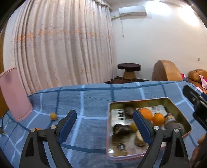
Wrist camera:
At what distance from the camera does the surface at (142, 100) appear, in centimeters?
20.8 centimeters
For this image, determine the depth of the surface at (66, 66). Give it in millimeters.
1047 millimeters
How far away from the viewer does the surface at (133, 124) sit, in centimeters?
16.1 centimeters
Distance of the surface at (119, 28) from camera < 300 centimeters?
yes
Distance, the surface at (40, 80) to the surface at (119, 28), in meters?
2.409 meters
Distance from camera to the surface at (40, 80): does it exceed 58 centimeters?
yes
